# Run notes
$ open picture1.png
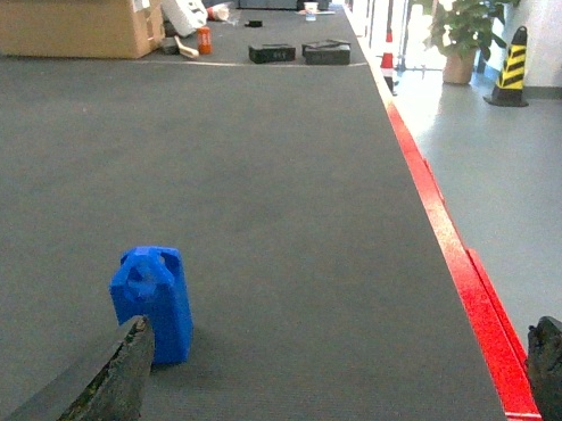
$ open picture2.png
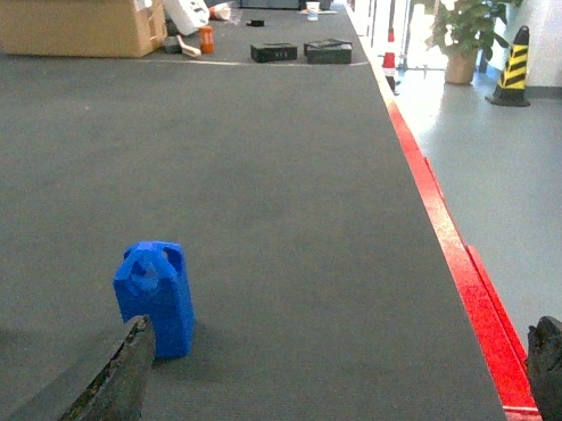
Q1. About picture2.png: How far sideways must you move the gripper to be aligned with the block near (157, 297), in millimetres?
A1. 112 millimetres to the left

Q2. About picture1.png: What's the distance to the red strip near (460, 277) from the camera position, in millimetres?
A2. approximately 472 millimetres

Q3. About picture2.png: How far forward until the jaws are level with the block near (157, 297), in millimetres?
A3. approximately 183 millimetres

